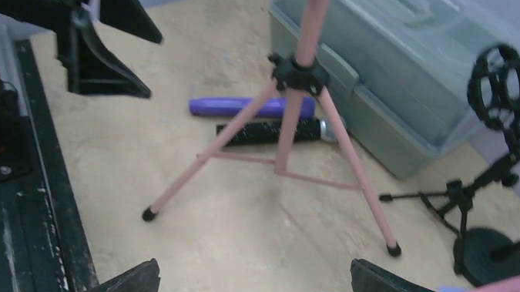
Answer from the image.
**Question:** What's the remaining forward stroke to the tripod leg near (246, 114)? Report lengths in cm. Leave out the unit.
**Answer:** 26.6

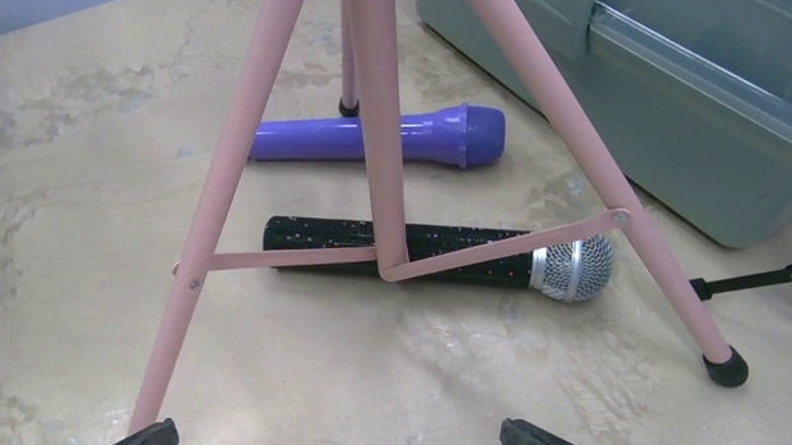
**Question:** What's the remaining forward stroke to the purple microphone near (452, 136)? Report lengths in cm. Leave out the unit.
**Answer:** 31.8

